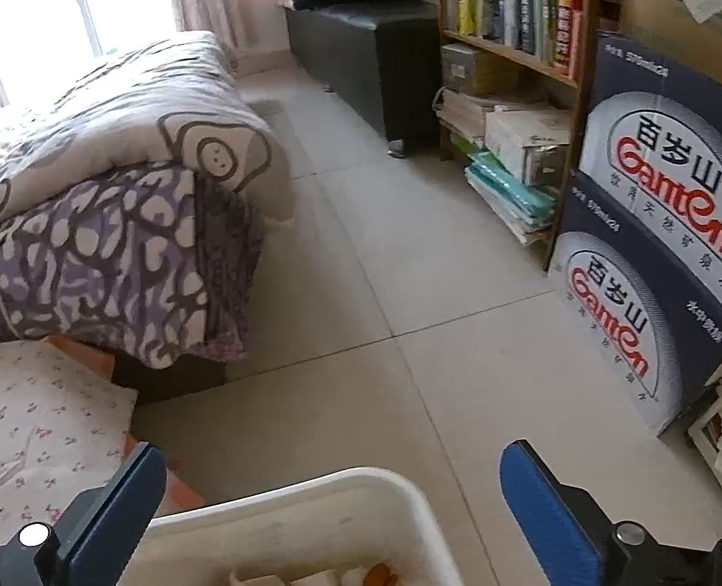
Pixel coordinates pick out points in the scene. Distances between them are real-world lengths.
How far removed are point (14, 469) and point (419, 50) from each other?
1.045 m

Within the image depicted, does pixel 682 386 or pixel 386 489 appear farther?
pixel 682 386

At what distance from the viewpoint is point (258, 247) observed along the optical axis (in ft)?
1.663

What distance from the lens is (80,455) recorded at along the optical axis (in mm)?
273

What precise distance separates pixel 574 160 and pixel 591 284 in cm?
19.6

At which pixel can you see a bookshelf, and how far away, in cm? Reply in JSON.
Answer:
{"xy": [512, 9], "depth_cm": 63.6}

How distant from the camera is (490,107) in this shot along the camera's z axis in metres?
0.790

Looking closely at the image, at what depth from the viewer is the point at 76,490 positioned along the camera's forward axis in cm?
24.2

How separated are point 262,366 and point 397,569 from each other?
14.92 inches

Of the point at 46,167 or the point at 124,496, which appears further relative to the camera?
the point at 46,167

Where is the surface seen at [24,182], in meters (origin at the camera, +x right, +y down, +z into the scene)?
(-0.405, -0.149, 0.381)

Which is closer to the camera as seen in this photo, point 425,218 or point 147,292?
point 147,292

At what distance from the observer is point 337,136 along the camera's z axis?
123.4cm

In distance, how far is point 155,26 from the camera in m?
1.741

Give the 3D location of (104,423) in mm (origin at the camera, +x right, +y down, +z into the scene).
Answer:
(-238, 118, 325)

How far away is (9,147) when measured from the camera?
1.515 ft

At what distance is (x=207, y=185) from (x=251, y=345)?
0.308 m

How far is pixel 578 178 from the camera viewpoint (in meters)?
0.566
